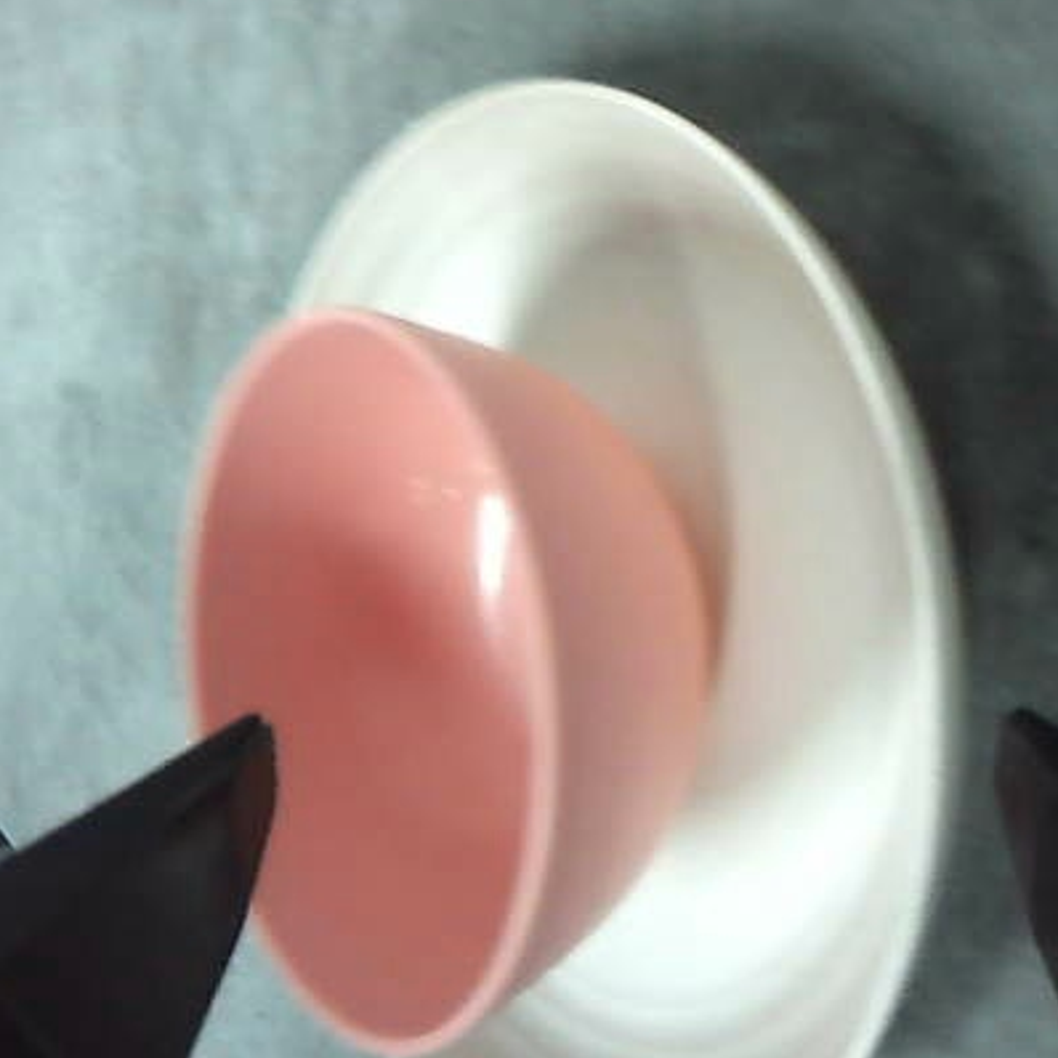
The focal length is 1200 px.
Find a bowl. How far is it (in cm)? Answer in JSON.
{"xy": [429, 681], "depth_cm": 25.2}
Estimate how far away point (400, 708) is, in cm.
25.0
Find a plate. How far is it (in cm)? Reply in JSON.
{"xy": [828, 626], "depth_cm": 19.0}
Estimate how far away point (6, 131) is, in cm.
54.5
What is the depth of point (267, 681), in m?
0.244
